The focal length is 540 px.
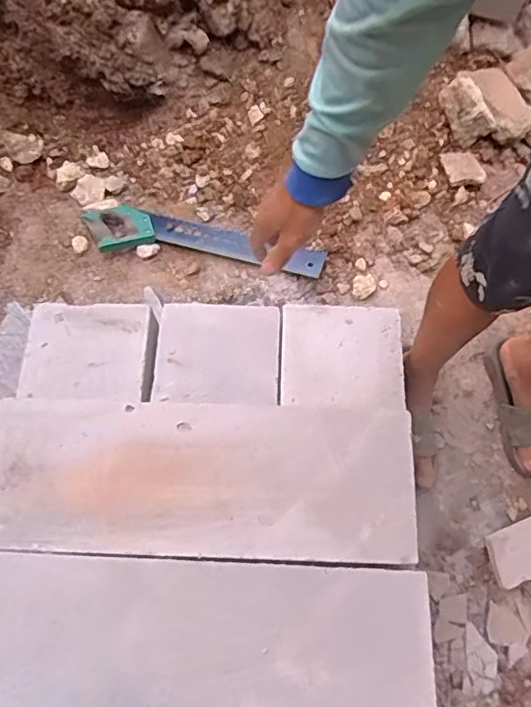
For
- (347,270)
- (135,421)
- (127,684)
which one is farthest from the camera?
(347,270)

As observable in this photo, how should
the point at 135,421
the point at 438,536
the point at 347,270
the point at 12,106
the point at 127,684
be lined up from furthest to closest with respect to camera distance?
the point at 12,106 > the point at 347,270 > the point at 438,536 > the point at 135,421 > the point at 127,684

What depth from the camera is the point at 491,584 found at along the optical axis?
0.989 metres

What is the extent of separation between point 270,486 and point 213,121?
0.839m

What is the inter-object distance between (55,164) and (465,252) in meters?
0.971

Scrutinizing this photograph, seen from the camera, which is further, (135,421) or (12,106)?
(12,106)

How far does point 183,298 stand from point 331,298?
29.8cm

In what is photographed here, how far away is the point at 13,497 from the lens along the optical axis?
2.339 ft

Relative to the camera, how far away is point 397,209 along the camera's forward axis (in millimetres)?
1135

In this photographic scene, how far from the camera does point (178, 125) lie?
1203 millimetres

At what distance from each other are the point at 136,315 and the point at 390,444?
18.40 inches

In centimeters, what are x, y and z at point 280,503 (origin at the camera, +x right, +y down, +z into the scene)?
(1.9, 19.4, 70.2)

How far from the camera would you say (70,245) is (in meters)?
1.162

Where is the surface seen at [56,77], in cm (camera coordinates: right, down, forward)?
(-46.0, -60.8, 119.5)

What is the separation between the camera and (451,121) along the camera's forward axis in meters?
1.140

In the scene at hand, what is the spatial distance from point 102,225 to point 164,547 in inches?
28.47

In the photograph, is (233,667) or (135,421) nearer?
(233,667)

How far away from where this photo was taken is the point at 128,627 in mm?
649

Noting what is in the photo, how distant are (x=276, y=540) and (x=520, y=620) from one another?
0.592m

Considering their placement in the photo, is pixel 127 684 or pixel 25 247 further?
pixel 25 247

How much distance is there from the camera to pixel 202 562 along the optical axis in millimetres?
679

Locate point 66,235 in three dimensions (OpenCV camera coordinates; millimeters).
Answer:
(-428, -254, 1170)

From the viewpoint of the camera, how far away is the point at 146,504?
707mm
